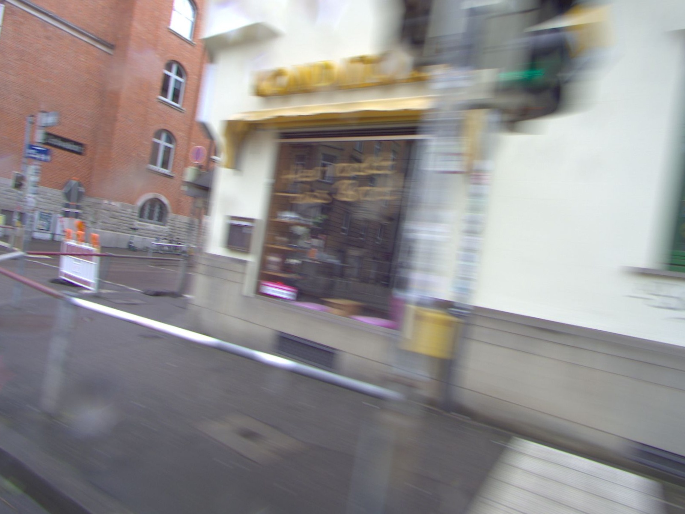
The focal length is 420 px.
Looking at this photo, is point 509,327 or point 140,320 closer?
point 509,327

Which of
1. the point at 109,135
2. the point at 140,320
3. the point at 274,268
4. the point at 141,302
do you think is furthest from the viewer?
the point at 109,135

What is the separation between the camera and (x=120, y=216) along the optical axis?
25.0m

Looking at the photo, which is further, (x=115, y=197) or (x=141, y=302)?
(x=115, y=197)

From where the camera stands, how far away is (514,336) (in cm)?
385

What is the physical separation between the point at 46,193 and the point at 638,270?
27.4m

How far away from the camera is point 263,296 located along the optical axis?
5993mm

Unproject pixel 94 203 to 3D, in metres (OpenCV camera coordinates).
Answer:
(-14.42, -2.98, 24.67)

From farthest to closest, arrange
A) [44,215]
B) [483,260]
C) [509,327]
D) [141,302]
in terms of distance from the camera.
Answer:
[44,215], [141,302], [483,260], [509,327]

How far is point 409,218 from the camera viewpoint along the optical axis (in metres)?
4.92

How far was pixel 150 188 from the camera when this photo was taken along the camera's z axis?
1044 inches

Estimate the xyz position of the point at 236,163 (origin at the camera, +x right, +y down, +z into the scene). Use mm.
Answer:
(-1516, -1286, 6092)

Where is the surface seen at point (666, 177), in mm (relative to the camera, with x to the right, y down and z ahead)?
(2662, -627, 3481)

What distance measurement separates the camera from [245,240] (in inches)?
236

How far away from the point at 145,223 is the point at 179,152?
200 inches

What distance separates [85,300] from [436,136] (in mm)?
8240

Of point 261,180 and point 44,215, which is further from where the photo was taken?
point 44,215

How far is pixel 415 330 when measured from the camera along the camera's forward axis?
4388mm

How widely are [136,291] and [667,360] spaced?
11398mm

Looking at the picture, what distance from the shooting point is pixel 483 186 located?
4163 mm

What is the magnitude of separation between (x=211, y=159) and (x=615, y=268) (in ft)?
96.6

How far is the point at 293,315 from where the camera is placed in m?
5.28

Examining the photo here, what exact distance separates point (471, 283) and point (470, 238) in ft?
1.40
